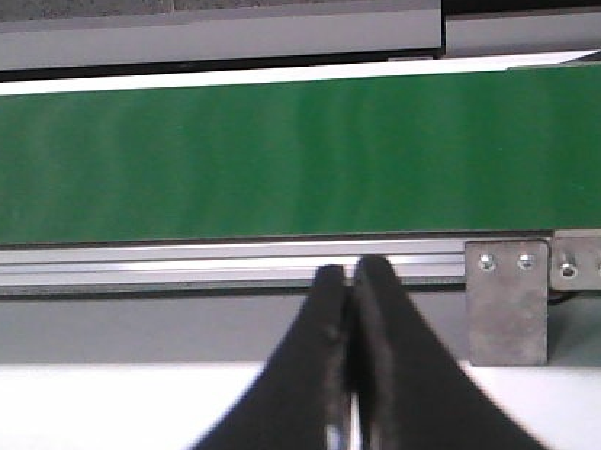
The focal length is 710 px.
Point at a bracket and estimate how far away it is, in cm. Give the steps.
Position in the image: (511, 302)
Edges: (466, 302), (548, 302)
Span in pixels = 548 - 466 = 82 px
Real span ≈ 3.3 cm
Depth = focal length * real span / span in pixels = 710 * 3.3 / 82 = 28.6 cm
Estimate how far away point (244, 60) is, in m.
0.62
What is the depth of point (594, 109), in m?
0.36
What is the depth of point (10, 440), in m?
0.30
